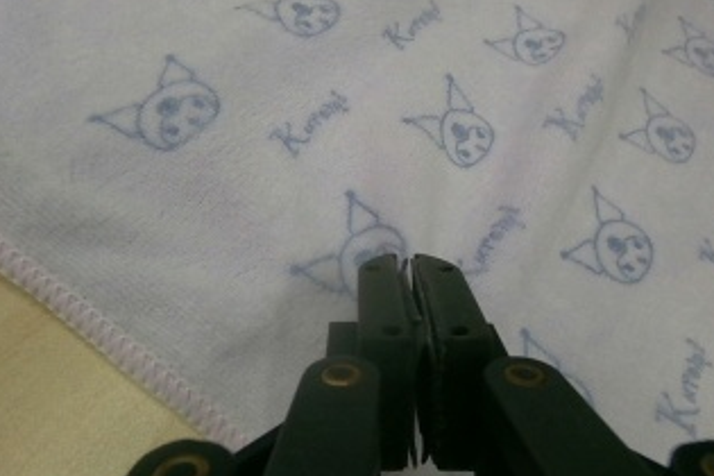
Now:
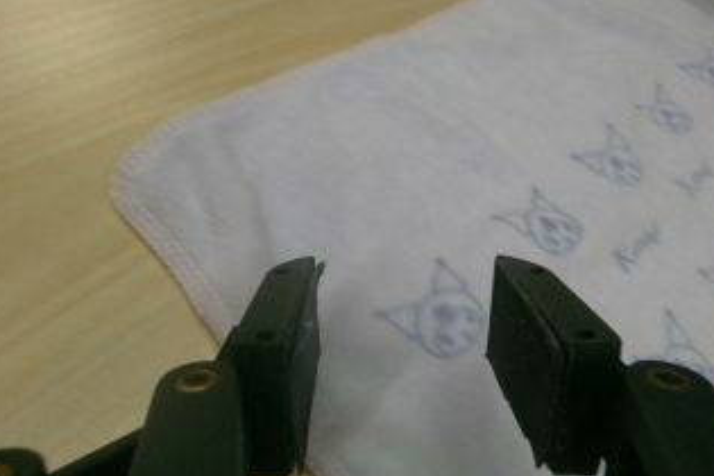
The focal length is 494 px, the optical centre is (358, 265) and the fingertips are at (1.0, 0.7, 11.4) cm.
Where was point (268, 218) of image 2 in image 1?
out of view
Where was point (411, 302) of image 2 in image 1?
[134, 102]
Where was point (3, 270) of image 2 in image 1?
out of view
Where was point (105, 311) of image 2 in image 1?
out of view
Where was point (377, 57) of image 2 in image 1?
out of view
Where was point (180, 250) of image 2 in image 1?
out of view
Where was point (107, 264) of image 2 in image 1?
out of view
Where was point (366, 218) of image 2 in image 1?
[79, 25]
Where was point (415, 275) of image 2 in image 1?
[140, 74]
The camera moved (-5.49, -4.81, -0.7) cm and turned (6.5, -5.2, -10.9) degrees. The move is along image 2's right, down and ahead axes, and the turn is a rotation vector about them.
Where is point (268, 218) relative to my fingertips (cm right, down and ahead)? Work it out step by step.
In image 1: out of view, so can't triangulate
Depth by eye ≈ 14.8 cm
Right of the camera = (x - centre x) * depth / focal length = (268 - 358) * 14.8 / 494 = -2.7 cm
Down from the camera = (y - centre y) * depth / focal length = (218 - 265) * 14.8 / 494 = -1.4 cm
From the fingertips = (right, down, depth) - fingertips = (-2.7, -1.4, 14.8) - (1.0, 0.7, 11.4) = (-3.7, -2.1, 3.4) cm
Is that point where the fingertips would close? no
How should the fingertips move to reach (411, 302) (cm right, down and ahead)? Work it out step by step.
In image 1: (134, 102)
Lens distortion: small
With the camera's turn undone = (134, 102) rotated by (-6.5, 5.2, 10.9) degrees = (219, 134)
Parallax in x = 219 - 411 = -192 px
Pixels from centre = 219 - 358 = -139 px
Depth = (focal length * move right - pixels from centre * move ahead) / parallax = (494 * (-5.49) - (-139) * (-0.7)) / (-192) = (-2712.06 - 97.3) / (-192) = -2809.36 / (-192) = 14.6 cm
Right of the camera = (x - centre x) * depth / focal length = (411 - 358) * 14.6 / 494 = 1.6 cm
Down from the camera = (y - centre y) * depth / focal length = (302 - 265) * 14.6 / 494 = 1.1 cm
From the fingertips = (right, down, depth) - fingertips = (1.6, 1.1, 14.6) - (1.0, 0.7, 11.4) = (0.6, 0.4, 3.2) cm
Is that point where the fingertips would close? no
